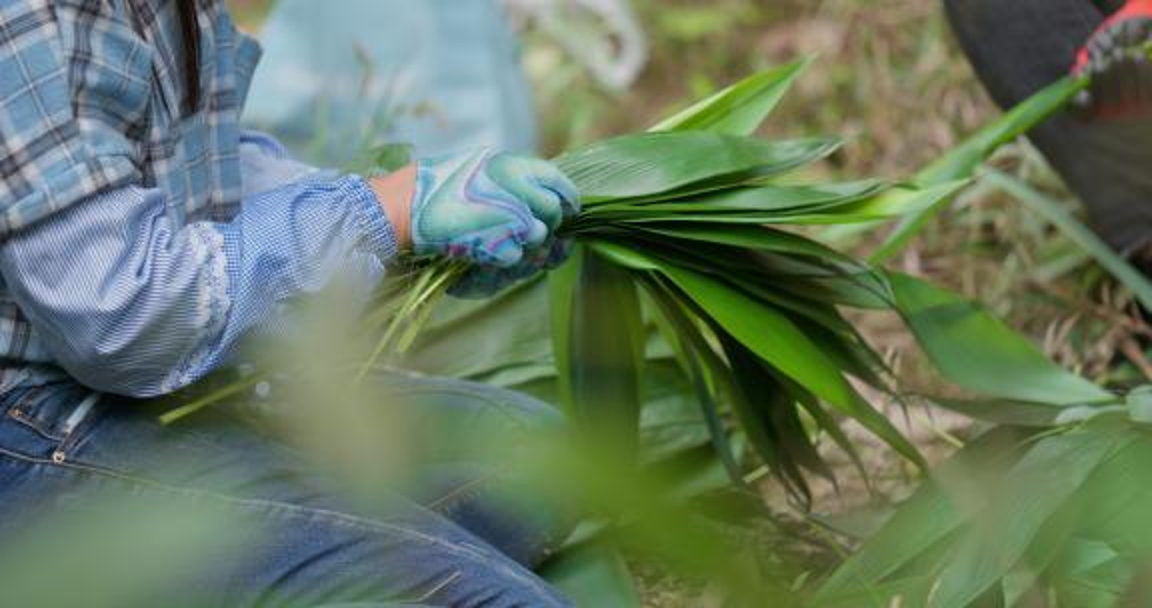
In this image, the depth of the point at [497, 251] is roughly 1.52 m.
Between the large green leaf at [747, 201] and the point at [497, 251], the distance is 0.19 m.
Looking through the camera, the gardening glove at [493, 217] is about 1.51 m away.
